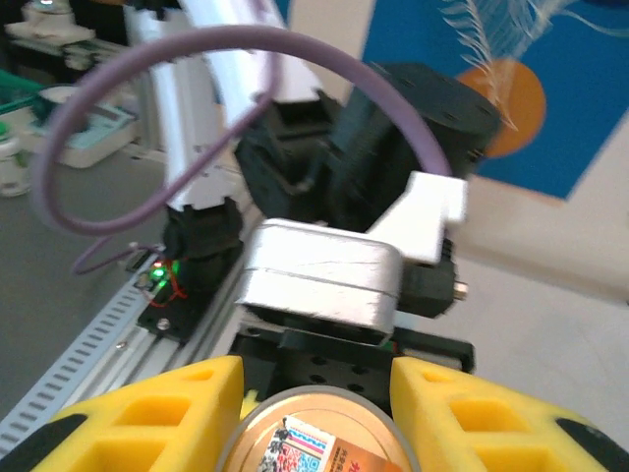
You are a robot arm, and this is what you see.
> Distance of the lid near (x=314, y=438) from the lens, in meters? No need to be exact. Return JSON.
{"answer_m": 0.07}
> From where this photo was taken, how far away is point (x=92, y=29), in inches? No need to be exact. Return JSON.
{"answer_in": 47}
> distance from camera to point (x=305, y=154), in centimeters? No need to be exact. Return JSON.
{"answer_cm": 24}
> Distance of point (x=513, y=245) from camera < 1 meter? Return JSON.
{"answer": true}
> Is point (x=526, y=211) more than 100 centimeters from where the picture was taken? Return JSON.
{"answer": false}
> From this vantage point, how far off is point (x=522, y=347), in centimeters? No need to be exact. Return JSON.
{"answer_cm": 56}
